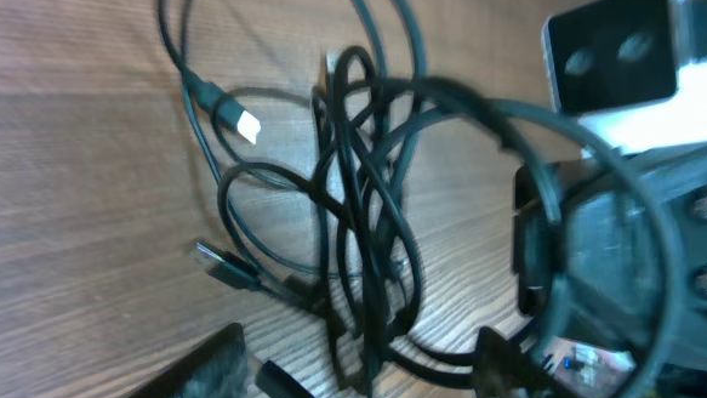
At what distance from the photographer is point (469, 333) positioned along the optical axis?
0.40 m

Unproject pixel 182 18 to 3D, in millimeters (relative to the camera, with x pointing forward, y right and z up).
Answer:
(204, -87, 92)

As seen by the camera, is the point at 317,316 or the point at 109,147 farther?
the point at 317,316

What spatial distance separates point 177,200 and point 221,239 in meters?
0.03

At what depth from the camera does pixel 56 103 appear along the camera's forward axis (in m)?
0.17

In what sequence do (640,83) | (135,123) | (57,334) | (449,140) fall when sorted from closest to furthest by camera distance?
(640,83) < (57,334) < (135,123) < (449,140)

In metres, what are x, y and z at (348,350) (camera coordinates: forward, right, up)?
(0.284, -0.003, -0.110)

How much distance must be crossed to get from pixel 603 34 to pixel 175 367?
0.559 ft

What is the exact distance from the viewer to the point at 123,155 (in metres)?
0.18

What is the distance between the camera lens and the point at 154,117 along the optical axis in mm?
194

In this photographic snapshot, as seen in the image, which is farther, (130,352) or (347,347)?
(347,347)

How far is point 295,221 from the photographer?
0.826 feet

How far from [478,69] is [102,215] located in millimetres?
372

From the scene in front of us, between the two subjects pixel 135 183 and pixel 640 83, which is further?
pixel 135 183

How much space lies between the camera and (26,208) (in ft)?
0.53

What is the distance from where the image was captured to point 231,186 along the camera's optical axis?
0.22 metres

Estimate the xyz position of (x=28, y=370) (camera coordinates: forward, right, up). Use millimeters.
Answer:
(160, -131, -70)

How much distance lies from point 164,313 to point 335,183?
132mm

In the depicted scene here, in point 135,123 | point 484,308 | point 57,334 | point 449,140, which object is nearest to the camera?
point 57,334

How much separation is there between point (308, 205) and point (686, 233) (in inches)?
7.73

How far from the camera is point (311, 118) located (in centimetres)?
26.1

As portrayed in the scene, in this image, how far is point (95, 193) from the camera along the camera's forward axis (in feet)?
0.58

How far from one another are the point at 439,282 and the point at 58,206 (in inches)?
11.59
